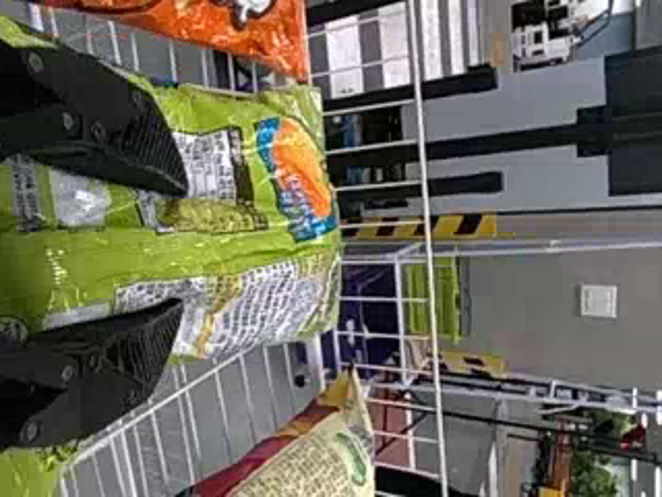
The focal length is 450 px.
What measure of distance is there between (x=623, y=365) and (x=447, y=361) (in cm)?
69.2

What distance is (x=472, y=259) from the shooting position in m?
1.953

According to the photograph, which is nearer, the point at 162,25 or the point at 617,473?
the point at 162,25

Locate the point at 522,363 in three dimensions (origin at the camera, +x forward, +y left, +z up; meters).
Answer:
(1.906, -0.820, -0.492)

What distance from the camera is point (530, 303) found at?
73.22 inches

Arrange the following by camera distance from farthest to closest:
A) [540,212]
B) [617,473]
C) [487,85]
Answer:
[617,473] > [540,212] > [487,85]

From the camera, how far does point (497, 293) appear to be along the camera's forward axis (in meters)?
1.920

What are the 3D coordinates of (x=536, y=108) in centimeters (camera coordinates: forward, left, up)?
(184.3, -85.7, 58.2)

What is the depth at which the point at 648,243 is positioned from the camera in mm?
1432

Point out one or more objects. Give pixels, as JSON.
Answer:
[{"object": "green snack bag", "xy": [238, 249]}]

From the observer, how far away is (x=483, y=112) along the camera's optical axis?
1938mm

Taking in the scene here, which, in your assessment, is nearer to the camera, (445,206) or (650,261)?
(650,261)

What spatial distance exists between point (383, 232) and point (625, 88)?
119.4 cm

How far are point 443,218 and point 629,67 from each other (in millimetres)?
1014

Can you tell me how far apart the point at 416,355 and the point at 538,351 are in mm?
509

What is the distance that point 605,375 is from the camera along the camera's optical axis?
5.789 feet

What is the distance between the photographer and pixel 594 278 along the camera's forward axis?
1.738 metres

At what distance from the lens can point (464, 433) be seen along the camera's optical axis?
6052mm
